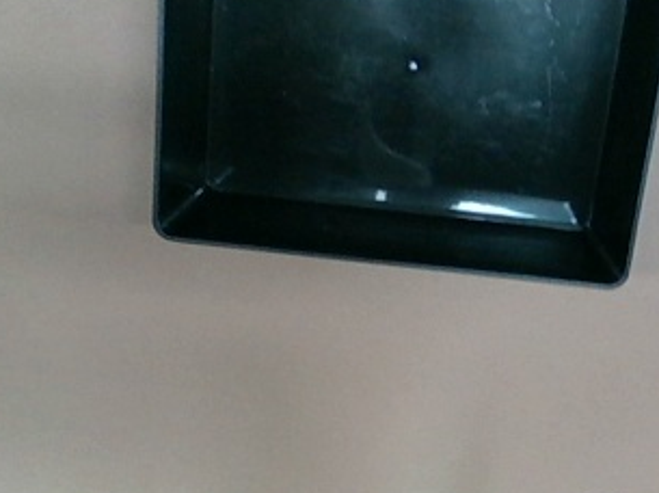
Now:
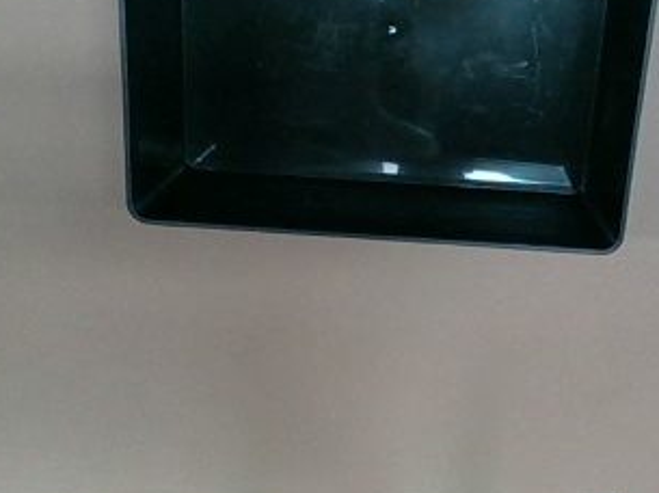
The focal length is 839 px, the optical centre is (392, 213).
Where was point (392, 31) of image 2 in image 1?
[413, 67]
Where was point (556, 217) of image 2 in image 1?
[563, 251]
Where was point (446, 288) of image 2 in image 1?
[451, 316]
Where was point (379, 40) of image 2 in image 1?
[400, 74]
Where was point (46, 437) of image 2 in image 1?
[49, 447]
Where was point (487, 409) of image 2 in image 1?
[485, 436]
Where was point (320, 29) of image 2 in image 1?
[344, 61]
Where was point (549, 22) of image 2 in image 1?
[563, 65]
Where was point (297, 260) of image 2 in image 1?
[308, 283]
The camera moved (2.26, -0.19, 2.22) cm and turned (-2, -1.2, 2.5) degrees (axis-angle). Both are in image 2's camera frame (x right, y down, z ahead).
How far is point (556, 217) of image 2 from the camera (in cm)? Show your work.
Same point in image 1: (563, 251)
Lens distortion: small
Without the rotation = (563, 251) rotated by (2, 1.2, -2.5) degrees = (582, 214)
Parallax in x = 582 − 556 = 26 px
Pixels from centre = 582 − 392 = 190 px
Depth = (focal length × move right − pixels from centre × move ahead) ÷ parallax = (839 × 2.26 − 190 × 2.22) ÷ 26 = (1896.14 − 421.8) ÷ 26 = 1474.34 ÷ 26 = 56.7 cm
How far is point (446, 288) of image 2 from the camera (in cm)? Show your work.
Same point in image 1: (451, 316)
Lens distortion: small
Without the rotation = (451, 316) rotated by (2, 1.2, -2.5) degrees = (472, 284)
Parallax in x = 472 − 446 = 26 px
Pixels from centre = 472 − 392 = 80 px
Depth = (focal length × move right − pixels from centre × move ahead) ÷ parallax = (839 × 2.26 − 80 × 2.22) ÷ 26 = (1896.14 − 177.6) ÷ 26 = 1718.54 ÷ 26 = 66.1 cm
